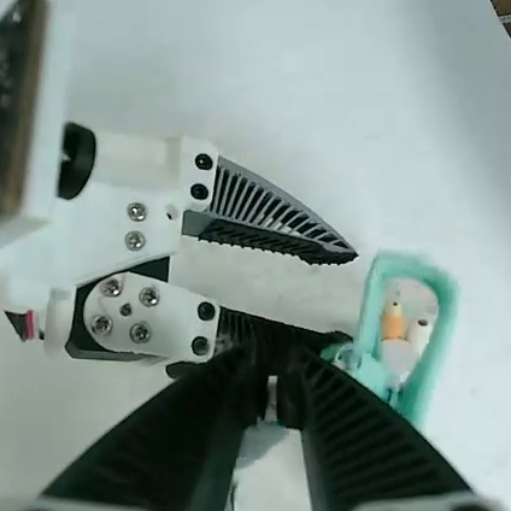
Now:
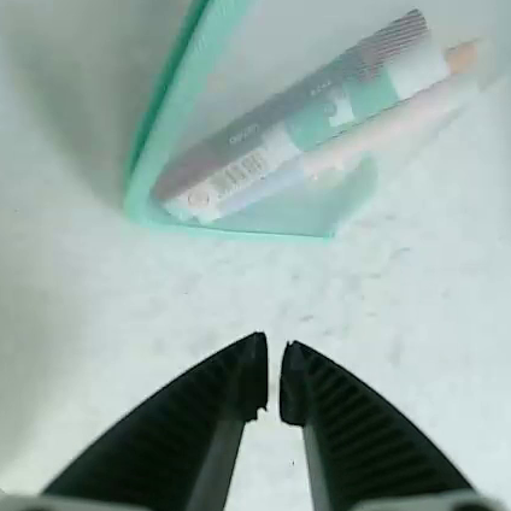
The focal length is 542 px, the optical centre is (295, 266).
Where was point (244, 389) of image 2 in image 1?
on the gripper
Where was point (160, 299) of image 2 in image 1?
hidden
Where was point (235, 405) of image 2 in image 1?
on the gripper
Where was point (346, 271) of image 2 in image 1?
hidden
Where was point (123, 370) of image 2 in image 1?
out of view
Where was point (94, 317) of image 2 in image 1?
out of view
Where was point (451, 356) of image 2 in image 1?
out of view
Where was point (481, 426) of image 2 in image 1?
out of view
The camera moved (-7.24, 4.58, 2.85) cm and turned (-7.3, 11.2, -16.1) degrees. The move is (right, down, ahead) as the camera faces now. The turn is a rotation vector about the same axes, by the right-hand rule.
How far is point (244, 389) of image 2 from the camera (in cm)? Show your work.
In image 1: it moves with the camera, so can't triangulate
Depth ≈ 12.0 cm
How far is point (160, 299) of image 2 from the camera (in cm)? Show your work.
In image 1: hidden, so can't triangulate
Depth ≈ 27.7 cm
